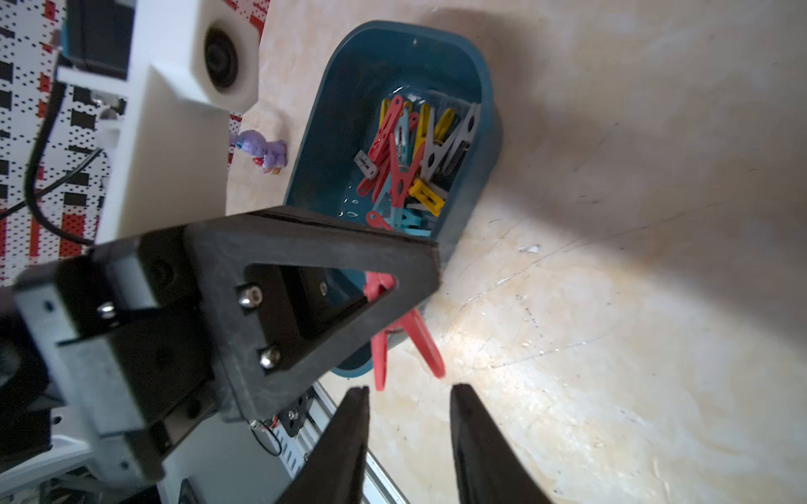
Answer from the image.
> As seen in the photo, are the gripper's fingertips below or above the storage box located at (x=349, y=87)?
below
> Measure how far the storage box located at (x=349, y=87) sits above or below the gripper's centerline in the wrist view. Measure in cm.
up by 9.6 centimeters
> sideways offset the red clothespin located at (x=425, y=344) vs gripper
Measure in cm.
right by 0.3 centimeters
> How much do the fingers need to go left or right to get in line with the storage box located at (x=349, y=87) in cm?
left by 5.8 centimeters
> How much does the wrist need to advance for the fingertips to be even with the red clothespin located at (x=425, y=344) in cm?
2.6 centimeters
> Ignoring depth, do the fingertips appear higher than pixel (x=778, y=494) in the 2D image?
yes
